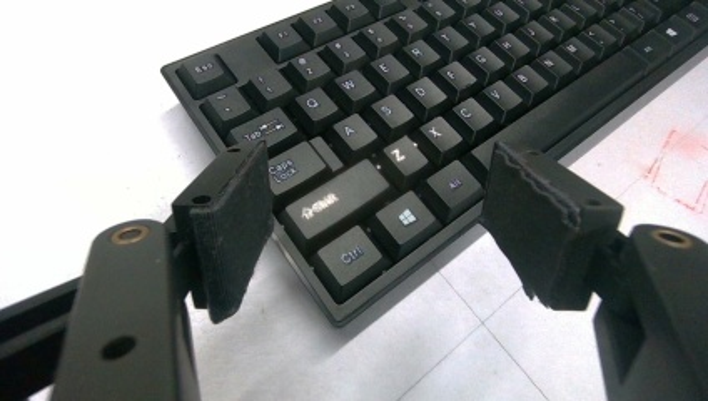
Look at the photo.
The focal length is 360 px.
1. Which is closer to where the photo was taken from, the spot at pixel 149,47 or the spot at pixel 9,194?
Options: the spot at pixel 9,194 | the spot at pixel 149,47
the spot at pixel 9,194
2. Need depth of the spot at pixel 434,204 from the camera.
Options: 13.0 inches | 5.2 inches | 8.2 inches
5.2 inches
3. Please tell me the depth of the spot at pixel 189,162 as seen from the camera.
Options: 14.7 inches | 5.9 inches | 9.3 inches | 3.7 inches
5.9 inches
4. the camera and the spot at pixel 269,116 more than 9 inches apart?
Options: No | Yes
No
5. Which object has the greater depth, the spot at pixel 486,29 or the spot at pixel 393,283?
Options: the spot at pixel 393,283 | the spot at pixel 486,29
the spot at pixel 486,29
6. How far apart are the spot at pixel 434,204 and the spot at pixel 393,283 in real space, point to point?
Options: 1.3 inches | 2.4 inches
1.3 inches
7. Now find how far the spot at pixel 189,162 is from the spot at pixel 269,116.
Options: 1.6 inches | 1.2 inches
1.6 inches
